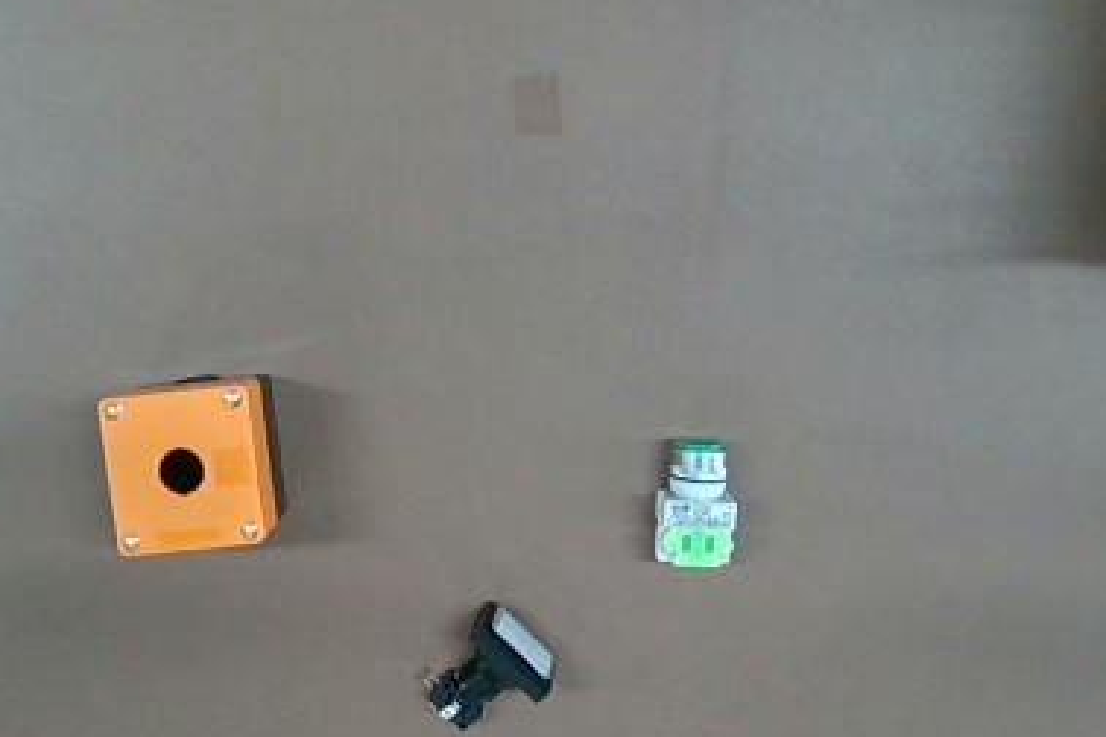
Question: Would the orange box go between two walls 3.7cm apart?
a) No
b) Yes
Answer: a)

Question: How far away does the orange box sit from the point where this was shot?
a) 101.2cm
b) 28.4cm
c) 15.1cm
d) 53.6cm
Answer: d)

